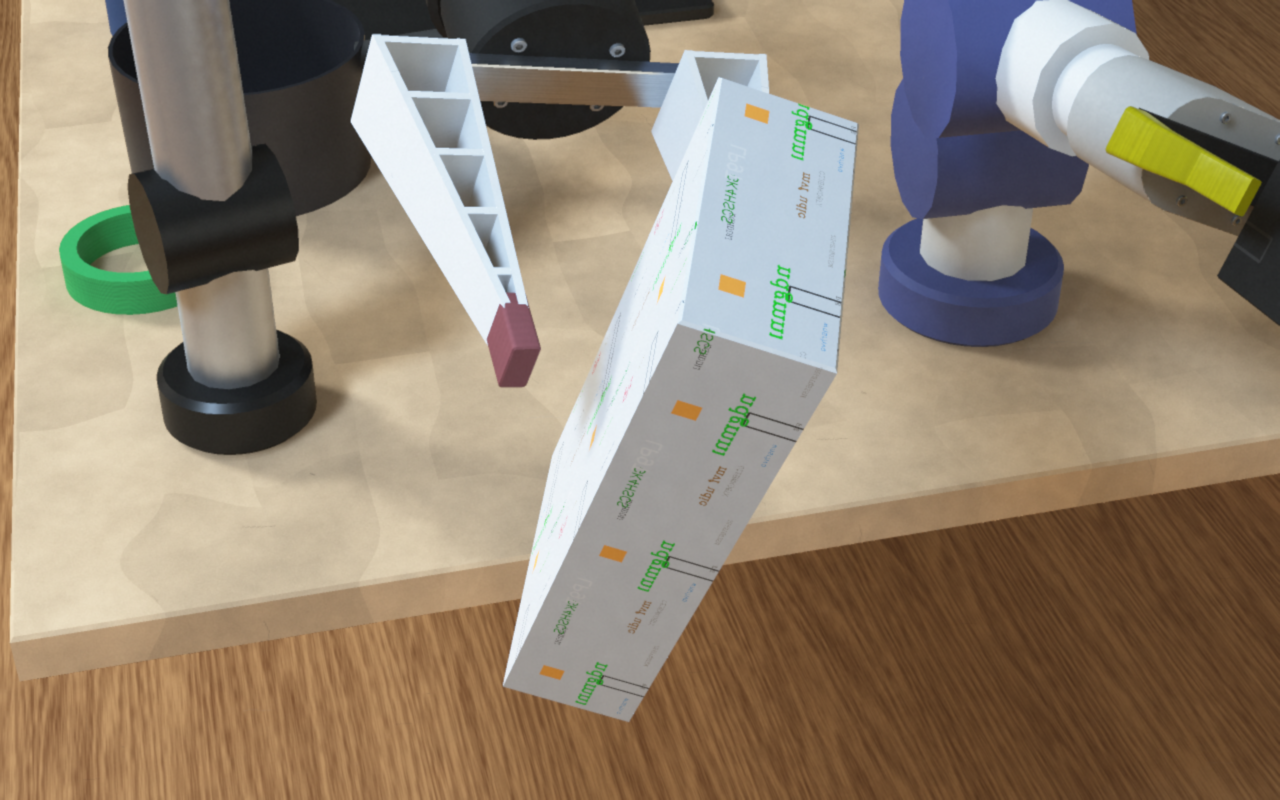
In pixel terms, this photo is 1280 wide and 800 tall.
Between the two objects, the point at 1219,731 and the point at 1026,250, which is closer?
the point at 1026,250

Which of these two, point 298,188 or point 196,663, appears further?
point 196,663

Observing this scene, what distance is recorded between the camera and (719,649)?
1822 mm

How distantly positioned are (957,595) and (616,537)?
4.680 ft

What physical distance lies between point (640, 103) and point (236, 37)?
79.1cm

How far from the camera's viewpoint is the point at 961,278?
1.14m

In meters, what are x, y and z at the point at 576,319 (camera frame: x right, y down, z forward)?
(-0.039, -0.050, 1.163)

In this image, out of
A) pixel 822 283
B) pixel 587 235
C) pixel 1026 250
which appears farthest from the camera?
pixel 587 235

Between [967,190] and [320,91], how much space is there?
1.405ft

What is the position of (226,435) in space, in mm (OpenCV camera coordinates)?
(-227, 20, 1036)

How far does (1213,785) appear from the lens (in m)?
1.68

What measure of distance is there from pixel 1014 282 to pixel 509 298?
654 millimetres

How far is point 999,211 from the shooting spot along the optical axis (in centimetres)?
110.9

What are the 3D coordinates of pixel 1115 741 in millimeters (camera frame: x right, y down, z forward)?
(436, 313, 1726)

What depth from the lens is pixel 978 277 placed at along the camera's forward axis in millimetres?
1136

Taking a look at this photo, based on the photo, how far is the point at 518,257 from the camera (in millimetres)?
1223

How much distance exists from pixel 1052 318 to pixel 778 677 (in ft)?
2.36

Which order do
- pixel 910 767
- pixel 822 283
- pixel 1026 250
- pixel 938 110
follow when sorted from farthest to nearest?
pixel 910 767 → pixel 1026 250 → pixel 938 110 → pixel 822 283

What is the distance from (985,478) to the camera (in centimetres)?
103.6

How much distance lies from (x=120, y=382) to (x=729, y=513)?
694mm

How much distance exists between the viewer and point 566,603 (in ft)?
1.75

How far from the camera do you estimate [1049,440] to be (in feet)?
3.49
